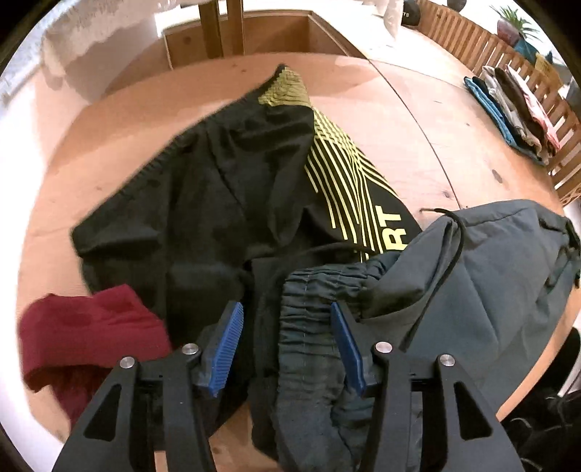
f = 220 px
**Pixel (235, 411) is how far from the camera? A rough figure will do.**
approximately 13 cm

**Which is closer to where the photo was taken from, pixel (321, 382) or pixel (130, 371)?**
pixel (130, 371)

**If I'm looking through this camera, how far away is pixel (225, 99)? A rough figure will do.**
approximately 25 cm

